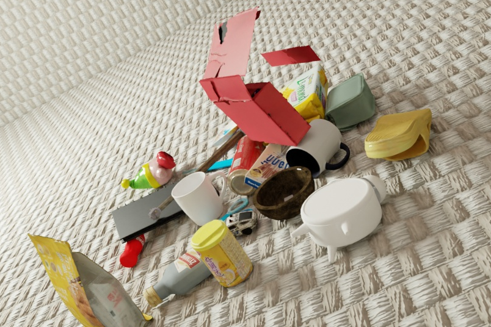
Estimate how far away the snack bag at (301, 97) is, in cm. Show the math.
Opposite edges: (297, 76), (324, 118)
True size ≈ 11.6 cm
Size in pixels = √((324 − 297)² + (118 − 76)²) = 50 px
Focal length ≈ 560 px
Distance = focal length × true size ÷ size in pixels = 560 × 11.6 ÷ 50 = 129.9 cm
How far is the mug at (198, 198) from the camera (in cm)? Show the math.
Opposite edges: (198, 171), (198, 225)
True size ≈ 11.4 cm
Size in pixels = 225 − 171 = 54 px
Distance = focal length × true size ÷ size in pixels = 560 × 11.4 ÷ 54 = 118.2 cm
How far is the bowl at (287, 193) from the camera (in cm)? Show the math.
Opposite edges: (255, 192), (313, 192)
True size ≈ 10.8 cm
Size in pixels = 313 − 255 = 58 px
Distance = focal length × true size ÷ size in pixels = 560 × 10.8 ÷ 58 = 104.3 cm
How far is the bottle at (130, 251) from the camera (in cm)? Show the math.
Opposite edges: (141, 234), (127, 268)
True size ≈ 7.7 cm
Size in pixels = √((141 − 127)² + (268 − 234)²) = 37 px
Distance = focal length × true size ÷ size in pixels = 560 × 7.7 ÷ 37 = 116.5 cm
